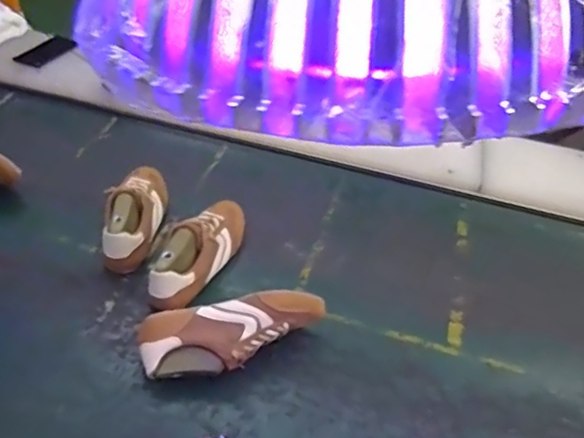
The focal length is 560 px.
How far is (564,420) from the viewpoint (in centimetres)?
79.8

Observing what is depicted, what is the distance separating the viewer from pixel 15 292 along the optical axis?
2.888 ft

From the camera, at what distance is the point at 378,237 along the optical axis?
1.081 metres

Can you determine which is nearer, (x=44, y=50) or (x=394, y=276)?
(x=394, y=276)

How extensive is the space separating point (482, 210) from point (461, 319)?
32.3 centimetres

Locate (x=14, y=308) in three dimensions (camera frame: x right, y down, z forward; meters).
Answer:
(-0.423, 0.137, 0.859)

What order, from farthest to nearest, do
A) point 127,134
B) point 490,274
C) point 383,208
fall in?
point 127,134, point 383,208, point 490,274

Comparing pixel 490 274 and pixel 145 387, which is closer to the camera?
pixel 145 387

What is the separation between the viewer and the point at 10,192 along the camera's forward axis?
1.068 metres

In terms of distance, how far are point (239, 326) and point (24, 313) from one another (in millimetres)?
341

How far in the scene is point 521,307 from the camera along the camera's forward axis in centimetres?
96.9

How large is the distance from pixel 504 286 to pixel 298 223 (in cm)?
39.6

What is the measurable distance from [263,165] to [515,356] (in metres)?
0.614

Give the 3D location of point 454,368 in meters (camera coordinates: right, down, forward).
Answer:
(0.246, 0.227, 0.854)

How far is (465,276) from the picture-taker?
101.9 centimetres

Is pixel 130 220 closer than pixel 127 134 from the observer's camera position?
Yes

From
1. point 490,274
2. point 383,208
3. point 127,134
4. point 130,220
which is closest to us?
point 130,220

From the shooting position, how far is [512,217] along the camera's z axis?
116.3 cm

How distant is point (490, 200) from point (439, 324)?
386 millimetres

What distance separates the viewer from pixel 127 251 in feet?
3.019

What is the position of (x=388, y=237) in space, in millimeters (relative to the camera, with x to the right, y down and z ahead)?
(185, 35, 1084)

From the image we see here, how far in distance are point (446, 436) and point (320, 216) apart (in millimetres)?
483

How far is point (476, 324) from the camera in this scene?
0.926 metres
